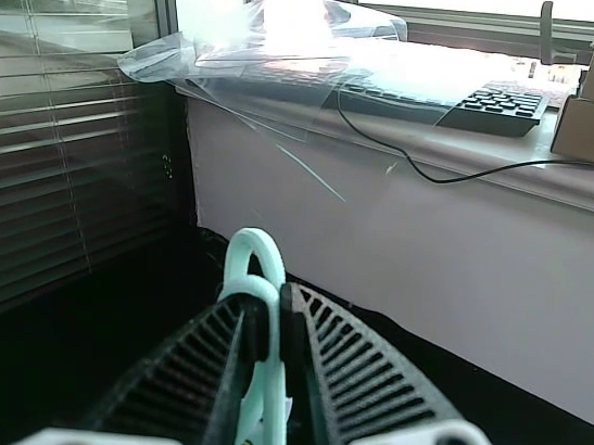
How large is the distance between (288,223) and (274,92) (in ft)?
0.651

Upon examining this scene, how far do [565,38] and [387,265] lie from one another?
43.2 cm

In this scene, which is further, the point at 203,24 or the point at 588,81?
the point at 203,24

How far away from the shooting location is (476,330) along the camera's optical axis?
1.856 ft

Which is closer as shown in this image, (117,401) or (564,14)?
(117,401)

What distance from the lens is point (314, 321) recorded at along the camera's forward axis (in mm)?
115

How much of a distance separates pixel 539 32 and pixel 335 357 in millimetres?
783

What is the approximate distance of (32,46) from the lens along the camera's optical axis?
601 millimetres

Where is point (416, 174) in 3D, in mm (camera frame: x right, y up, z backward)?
(129, 52, -528)

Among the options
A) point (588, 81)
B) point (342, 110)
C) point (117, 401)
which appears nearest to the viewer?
point (117, 401)

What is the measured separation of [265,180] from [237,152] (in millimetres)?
62

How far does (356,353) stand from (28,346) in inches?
25.17

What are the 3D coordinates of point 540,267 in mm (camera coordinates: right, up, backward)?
(237, -44, -482)

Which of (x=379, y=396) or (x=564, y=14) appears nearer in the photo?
(x=379, y=396)

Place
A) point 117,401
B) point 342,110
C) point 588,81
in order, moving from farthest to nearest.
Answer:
1. point 342,110
2. point 588,81
3. point 117,401

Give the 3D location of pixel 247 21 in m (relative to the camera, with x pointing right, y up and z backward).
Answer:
(-0.071, 0.288, -0.699)

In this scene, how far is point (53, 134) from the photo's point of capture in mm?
659

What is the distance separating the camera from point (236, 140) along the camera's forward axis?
27.88 inches

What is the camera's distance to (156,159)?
791 millimetres

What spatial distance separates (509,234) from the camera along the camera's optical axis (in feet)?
1.602

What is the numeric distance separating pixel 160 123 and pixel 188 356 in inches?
28.40

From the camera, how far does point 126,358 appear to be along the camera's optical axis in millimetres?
601

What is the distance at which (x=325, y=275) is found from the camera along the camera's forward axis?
0.701 meters
